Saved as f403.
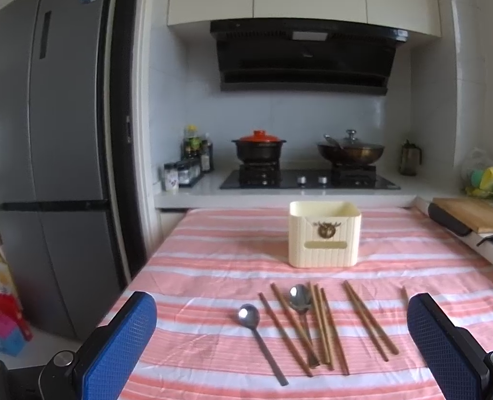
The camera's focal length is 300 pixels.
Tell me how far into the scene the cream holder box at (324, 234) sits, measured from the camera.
63.3 cm.
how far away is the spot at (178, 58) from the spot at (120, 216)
82.5 cm.
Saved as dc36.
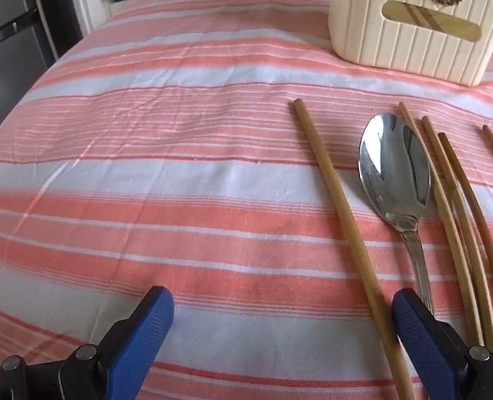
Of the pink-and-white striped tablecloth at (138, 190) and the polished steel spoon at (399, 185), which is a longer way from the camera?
The pink-and-white striped tablecloth.
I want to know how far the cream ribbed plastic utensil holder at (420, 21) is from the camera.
18.3 cm.
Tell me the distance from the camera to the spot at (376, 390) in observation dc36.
8.8 cm.
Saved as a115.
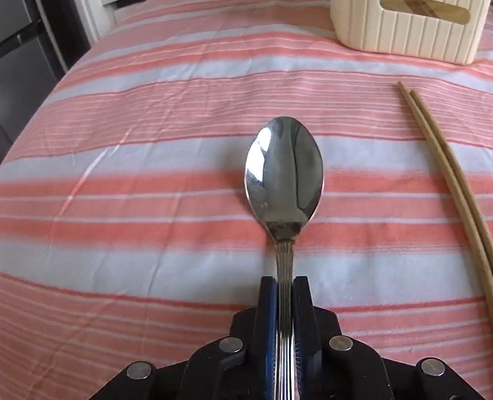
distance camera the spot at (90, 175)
19.0 cm.
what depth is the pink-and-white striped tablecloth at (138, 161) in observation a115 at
18.9 cm.
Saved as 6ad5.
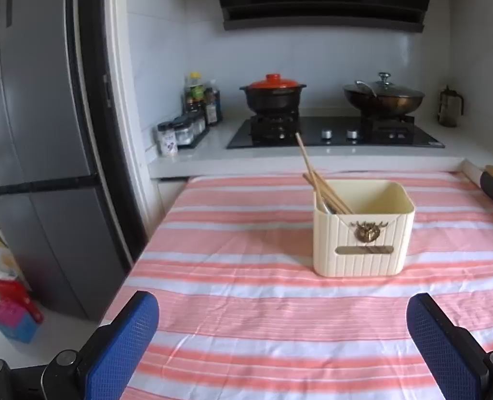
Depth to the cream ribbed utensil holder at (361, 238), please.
43.1 cm.
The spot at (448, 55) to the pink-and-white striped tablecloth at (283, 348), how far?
148.2 cm.
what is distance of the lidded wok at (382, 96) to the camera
88.8 cm.
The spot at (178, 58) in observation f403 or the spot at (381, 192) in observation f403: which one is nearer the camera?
The spot at (381, 192) in observation f403.
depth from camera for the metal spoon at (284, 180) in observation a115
14.3 cm.
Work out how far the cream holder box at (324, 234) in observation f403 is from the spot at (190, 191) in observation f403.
69.4 cm.
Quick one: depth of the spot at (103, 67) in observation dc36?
26.1 cm.
